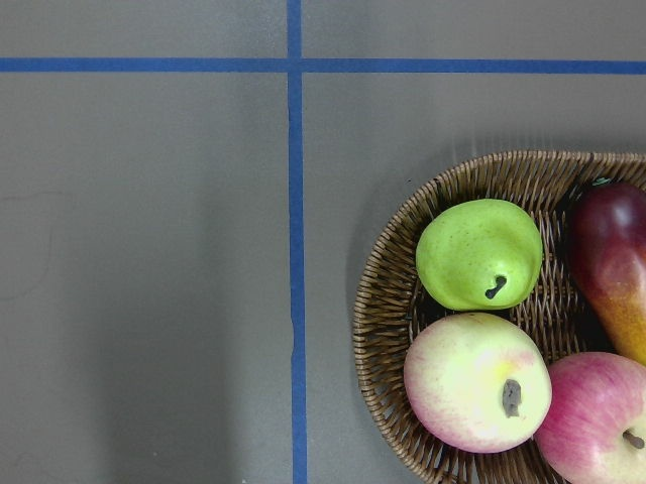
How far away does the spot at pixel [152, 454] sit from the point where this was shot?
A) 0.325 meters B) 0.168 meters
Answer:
A
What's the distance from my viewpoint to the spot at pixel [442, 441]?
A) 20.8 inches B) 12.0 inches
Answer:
B
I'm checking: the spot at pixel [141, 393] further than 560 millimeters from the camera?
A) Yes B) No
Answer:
B
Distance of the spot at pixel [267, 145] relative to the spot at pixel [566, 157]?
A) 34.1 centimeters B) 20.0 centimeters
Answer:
B
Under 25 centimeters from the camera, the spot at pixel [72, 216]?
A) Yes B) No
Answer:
B
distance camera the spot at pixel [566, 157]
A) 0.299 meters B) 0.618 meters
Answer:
A
